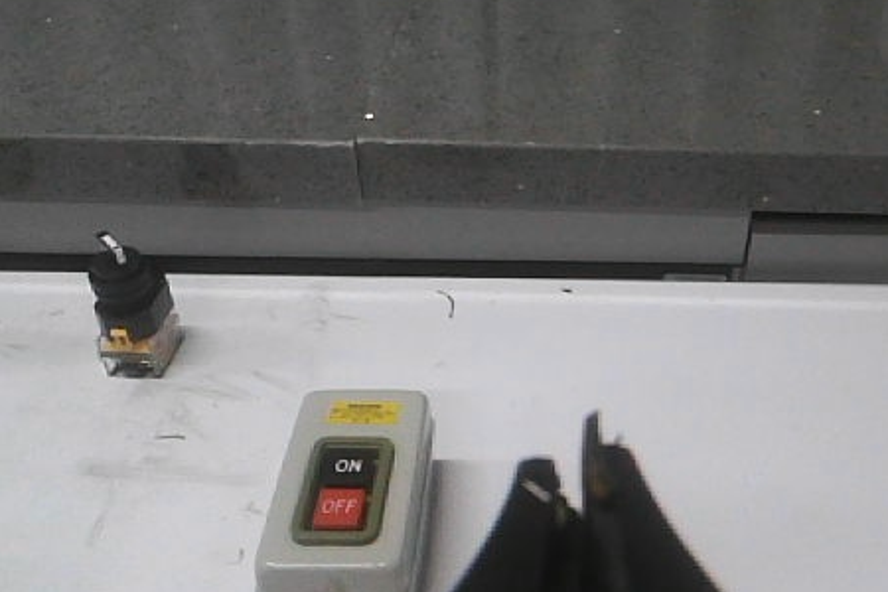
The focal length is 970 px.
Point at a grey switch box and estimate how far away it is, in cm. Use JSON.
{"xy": [340, 553], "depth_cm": 35.9}
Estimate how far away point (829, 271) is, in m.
0.593
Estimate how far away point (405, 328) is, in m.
0.545
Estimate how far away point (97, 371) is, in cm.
51.0
